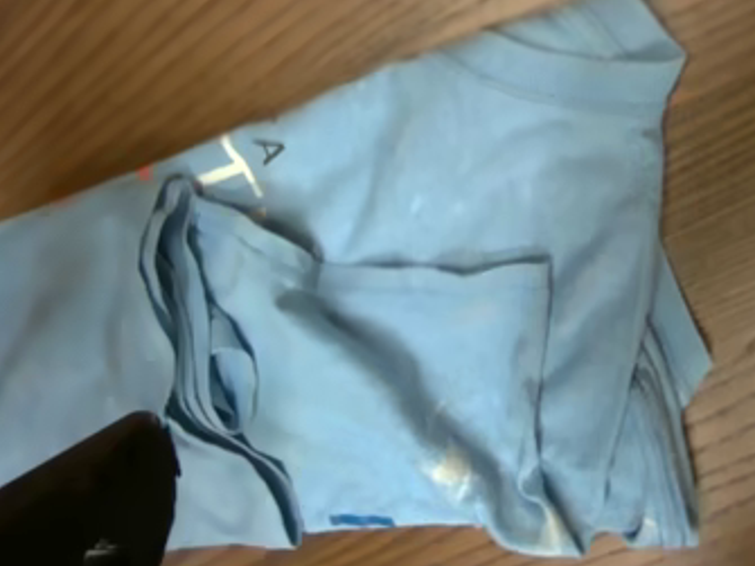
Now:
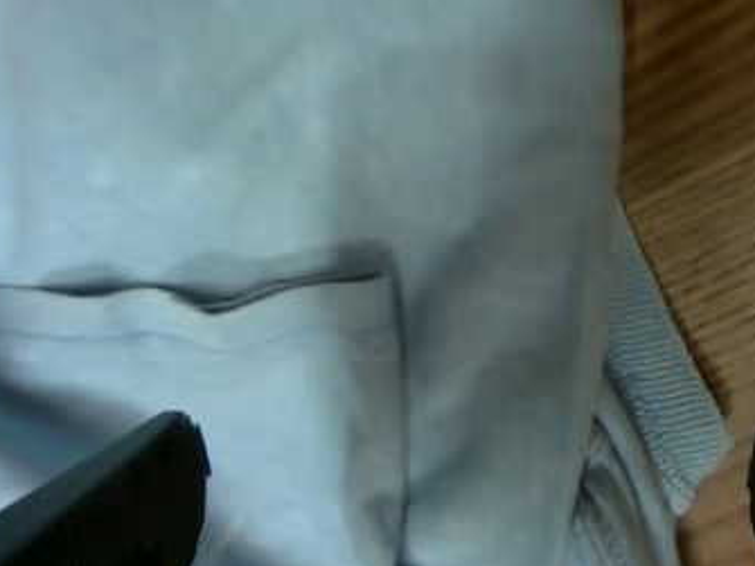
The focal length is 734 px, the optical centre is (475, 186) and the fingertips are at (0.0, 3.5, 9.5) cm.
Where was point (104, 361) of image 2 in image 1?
[390, 303]
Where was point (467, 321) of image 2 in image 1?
[586, 284]
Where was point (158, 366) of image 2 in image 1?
[419, 306]
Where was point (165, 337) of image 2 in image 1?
[426, 291]
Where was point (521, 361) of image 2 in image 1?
[610, 306]
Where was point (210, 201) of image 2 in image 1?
[465, 222]
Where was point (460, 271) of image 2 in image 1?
[584, 260]
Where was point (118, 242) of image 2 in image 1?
[408, 241]
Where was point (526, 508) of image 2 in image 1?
[607, 383]
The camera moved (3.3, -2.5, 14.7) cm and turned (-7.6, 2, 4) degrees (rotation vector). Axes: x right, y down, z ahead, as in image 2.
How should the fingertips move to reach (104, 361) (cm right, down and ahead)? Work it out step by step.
In image 1: (390, 303)
Lens distortion: small
Without the rotation = (390, 303) rotated by (7.6, -2, -4) degrees = (370, 211)
Disparity in x = 370 - 104 = 266 px
Pixels from centre = 370 - 475 = -105 px
Depth = (focal length * move right - pixels from centre * move ahead) / disparity = (734 * 3.3 - (-105) * 14.7) / 266 = (2422.2 - (-1543.5)) / 266 = 3965.7 / 266 = 14.9 cm
Right of the camera = (x - centre x) * depth / focal length = (104 - 475) * 14.9 / 734 = -7.5 cm
Down from the camera = (y - centre y) * depth / focal length = (361 - 186) * 14.9 / 734 = 3.6 cm
Offset = (right, down, depth) - fingertips = (-7.5, 3.6, 14.9) - (0.0, 3.5, 9.5) = (-7.5, 0.1, 5.4) cm
If I closed now, would that point be between the fingertips? no
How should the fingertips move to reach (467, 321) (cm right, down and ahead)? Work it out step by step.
In image 1: (586, 284)
Lens distortion: small
Without the rotation = (586, 284) rotated by (7.6, -2, -4) degrees = (562, 179)
Disparity in y = 179 - 321 = -142 px
Pixels from centre = 179 - 186 = -7 px
Depth = (focal length * move down - pixels from centre * move ahead) / disparity = (734 * (-2.5) - (-7) * 14.7) / (-142) = (-1835 - (-102.9)) / (-142) = -1732.1 / (-142) = 12.2 cm
Right of the camera = (x - centre x) * depth / focal length = (467 - 475) * 12.2 / 734 = -0.1 cm
Down from the camera = (y - centre y) * depth / focal length = (321 - 186) * 12.2 / 734 = 2.2 cm
Offset = (right, down, depth) - fingertips = (-0.1, 2.2, 12.2) - (0.0, 3.5, 9.5) = (-0.1, -1.3, 2.7) cm
If I closed now, would that point be between the fingertips? no
